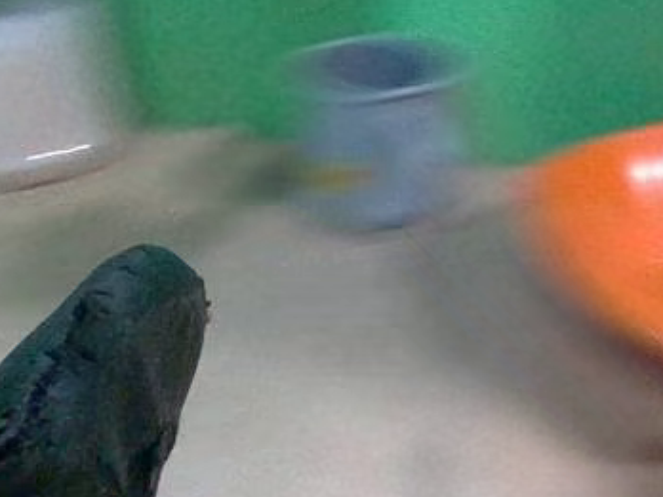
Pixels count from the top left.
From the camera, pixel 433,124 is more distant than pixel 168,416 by 10.4 in.
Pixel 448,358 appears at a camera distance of 12.8 in.
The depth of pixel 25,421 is 2.6 in.
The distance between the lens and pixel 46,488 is 2.6 in.
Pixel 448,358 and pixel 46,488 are 10.6 in apart.
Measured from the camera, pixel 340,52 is 16.2 in away.
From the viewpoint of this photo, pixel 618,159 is 13.7 in away.
